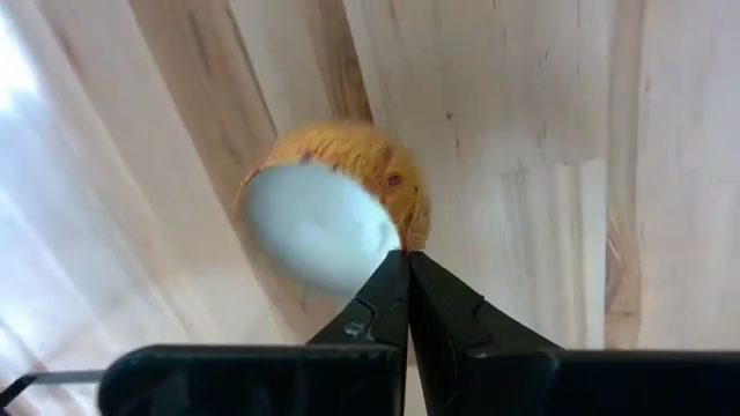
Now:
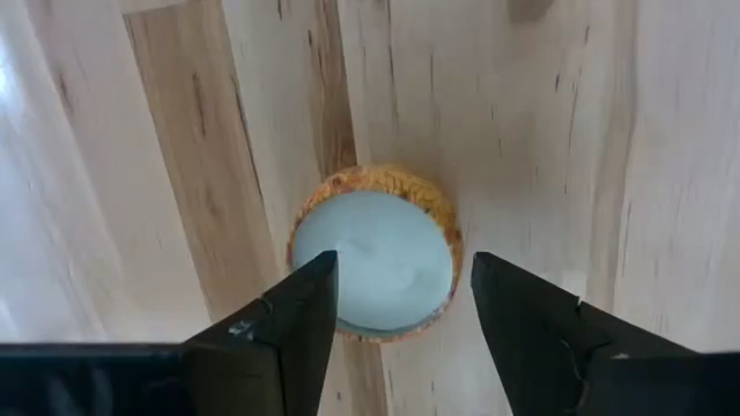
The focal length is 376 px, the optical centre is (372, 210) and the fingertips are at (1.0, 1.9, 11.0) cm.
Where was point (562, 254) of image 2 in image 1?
[579, 148]
